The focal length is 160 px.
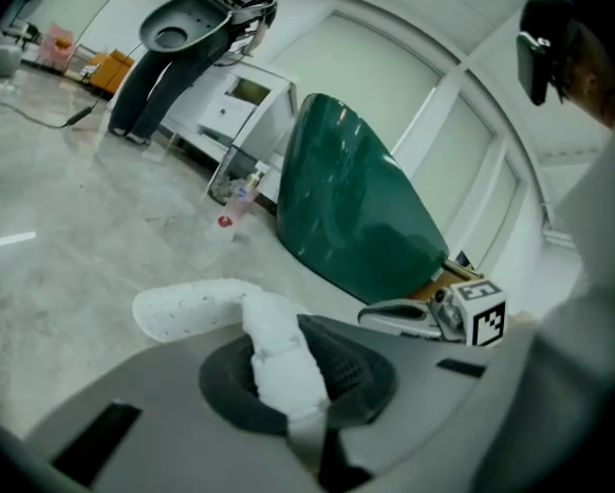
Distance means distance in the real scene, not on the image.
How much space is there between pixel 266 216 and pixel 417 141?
4.836 feet

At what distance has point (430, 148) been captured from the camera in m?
1.256

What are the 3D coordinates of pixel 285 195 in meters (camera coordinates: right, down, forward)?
(-0.096, -0.232, 0.690)

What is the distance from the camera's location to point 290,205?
680 millimetres

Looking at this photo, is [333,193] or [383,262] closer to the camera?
[333,193]

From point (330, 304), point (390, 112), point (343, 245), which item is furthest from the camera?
point (390, 112)

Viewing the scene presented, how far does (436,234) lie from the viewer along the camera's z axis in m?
0.659

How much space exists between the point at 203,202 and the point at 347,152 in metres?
0.598

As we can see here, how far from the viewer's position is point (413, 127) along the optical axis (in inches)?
44.59

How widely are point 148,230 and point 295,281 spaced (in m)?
0.445

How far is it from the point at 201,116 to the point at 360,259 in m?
1.171

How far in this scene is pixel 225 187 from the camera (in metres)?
0.675

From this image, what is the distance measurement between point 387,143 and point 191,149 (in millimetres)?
1890

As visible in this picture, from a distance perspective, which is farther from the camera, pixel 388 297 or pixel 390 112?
pixel 390 112

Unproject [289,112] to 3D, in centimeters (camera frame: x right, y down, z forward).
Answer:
(-11.4, -93.1, 89.5)

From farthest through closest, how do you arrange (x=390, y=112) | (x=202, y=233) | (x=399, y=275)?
(x=390, y=112)
(x=399, y=275)
(x=202, y=233)

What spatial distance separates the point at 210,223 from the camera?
46.7cm

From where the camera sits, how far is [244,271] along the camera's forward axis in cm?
39.5

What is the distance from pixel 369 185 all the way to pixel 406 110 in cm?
149.7

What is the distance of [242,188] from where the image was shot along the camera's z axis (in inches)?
16.02

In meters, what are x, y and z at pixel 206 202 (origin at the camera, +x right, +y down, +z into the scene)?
(-0.424, -0.183, 0.580)

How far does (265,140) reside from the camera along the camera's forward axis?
930 mm

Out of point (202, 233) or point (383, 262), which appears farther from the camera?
point (383, 262)
